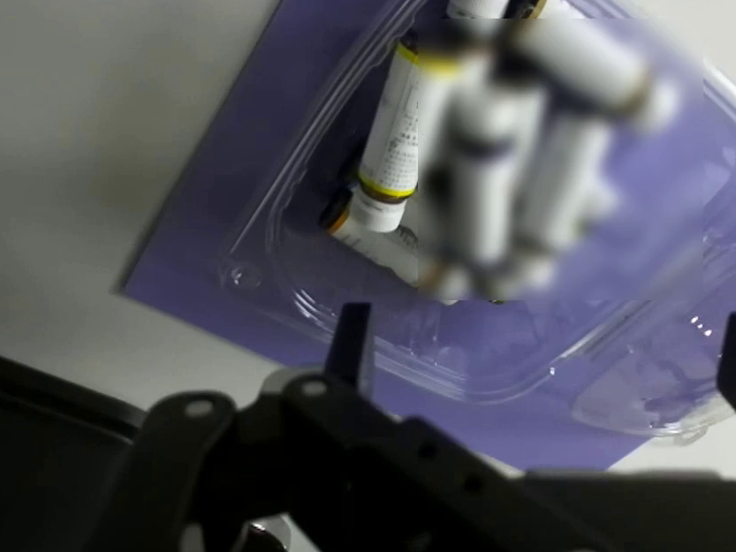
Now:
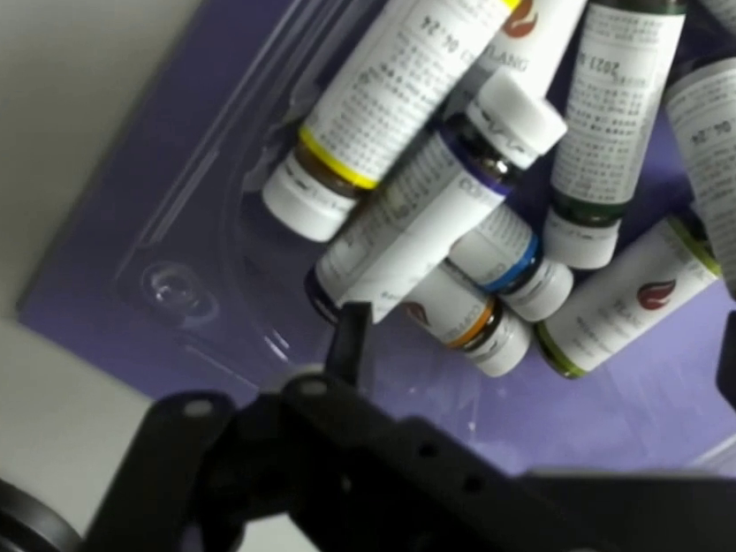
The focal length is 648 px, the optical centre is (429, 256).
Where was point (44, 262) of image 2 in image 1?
[139, 253]
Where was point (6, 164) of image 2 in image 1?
[109, 193]
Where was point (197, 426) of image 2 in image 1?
on the gripper
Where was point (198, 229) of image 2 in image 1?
[242, 224]
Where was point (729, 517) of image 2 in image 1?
on the gripper
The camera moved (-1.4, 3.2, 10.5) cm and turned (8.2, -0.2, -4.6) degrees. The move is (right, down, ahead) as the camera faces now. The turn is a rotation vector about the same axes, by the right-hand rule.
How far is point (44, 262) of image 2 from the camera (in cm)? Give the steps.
Match in image 1: (139, 253)
Lens distortion: small
With the camera's turn undone = (139, 253) rotated by (-8.2, 0.2, 4.6) degrees = (137, 323)
Parallax in x = 137 − 44 = 93 px
Pixels from centre = 137 − 429 = -292 px
Depth = (focal length × move right − pixels from centre × move ahead) / parallax = (648 × (-1.4) − (-292) × 10.5) / 93 = (-907.2 − (-3066)) / 93 = 2158.8 / 93 = 23.2 cm
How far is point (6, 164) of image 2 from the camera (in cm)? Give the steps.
Match in image 1: (109, 193)
Lens distortion: small
With the camera's turn undone = (109, 193) rotated by (-8.2, 0.2, 4.6) degrees = (116, 261)
Parallax in x = 116 − 6 = 110 px
Pixels from centre = 116 − 429 = -313 px
Depth = (focal length × move right − pixels from centre × move ahead) / parallax = (648 × (-1.4) − (-313) × 10.5) / 110 = (-907.2 − (-3286.5)) / 110 = 2379.3 / 110 = 21.6 cm
